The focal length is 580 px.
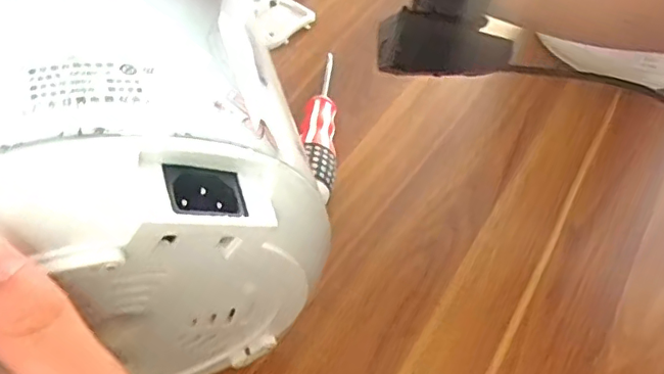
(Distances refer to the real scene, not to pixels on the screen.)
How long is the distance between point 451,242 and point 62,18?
0.947 feet

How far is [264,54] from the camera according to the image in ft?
1.121

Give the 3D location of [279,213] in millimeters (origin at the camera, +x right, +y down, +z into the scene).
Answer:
(-20, 10, 222)

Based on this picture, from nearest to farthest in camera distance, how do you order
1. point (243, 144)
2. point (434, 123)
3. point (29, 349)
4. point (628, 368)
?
point (29, 349)
point (243, 144)
point (628, 368)
point (434, 123)

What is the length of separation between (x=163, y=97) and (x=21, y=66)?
0.049 m

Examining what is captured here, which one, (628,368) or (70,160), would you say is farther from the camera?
(628,368)

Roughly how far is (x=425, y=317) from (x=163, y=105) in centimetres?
23.7

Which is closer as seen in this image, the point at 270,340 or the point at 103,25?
the point at 103,25

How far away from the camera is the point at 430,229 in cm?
41.6

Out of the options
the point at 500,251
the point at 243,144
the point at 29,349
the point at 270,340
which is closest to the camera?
the point at 29,349

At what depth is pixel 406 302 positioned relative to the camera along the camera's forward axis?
0.383 m

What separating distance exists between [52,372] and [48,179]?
0.197ft

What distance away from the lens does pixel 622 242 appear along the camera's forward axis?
0.420 meters

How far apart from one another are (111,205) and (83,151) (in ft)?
0.065

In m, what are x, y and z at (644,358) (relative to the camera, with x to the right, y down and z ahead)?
(0.196, 0.107, 0.362)

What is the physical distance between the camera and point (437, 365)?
1.175 feet

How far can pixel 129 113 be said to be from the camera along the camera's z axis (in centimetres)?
19.8

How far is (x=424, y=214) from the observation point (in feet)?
1.390

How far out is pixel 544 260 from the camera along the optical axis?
0.405 m

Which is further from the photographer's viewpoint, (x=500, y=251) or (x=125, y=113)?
(x=500, y=251)

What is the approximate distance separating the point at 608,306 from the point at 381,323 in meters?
0.154

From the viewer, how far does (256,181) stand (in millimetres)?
221

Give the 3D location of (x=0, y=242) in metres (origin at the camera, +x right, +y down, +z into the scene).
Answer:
(-0.092, 0.015, 0.160)
